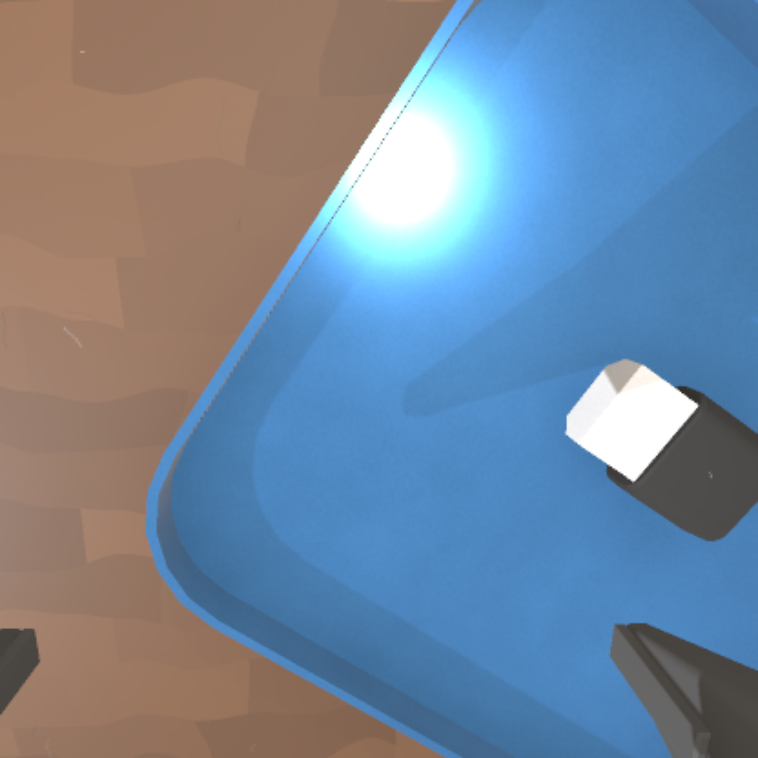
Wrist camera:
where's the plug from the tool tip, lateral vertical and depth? Right: 7.8 centimetres; up: 2.8 centimetres; forward: 2.9 centimetres
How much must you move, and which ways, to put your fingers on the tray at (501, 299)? Right: 4.1 centimetres; up: 6.0 centimetres; forward: 4.6 centimetres
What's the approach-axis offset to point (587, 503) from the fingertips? 4.7 centimetres
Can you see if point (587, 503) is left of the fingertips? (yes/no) No
